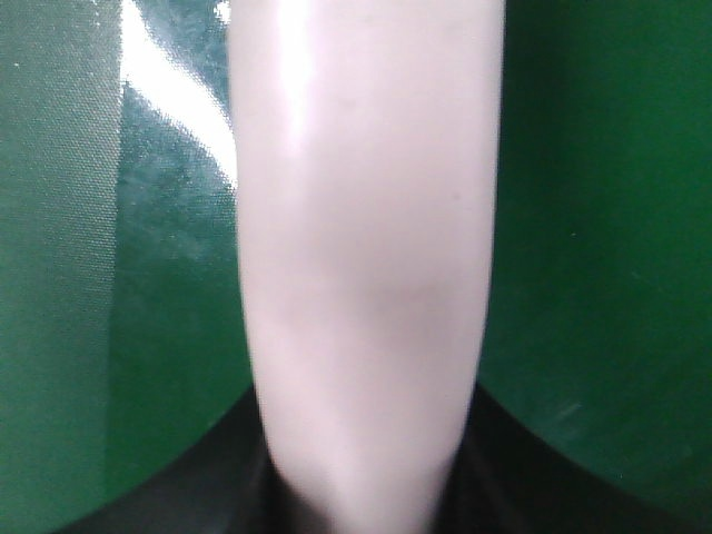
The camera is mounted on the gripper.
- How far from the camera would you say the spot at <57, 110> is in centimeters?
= 20.2
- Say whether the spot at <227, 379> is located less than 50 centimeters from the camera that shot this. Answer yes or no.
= yes
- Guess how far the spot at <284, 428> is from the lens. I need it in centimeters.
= 8.2
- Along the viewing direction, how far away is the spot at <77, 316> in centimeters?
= 21.4
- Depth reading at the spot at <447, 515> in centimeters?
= 9.1
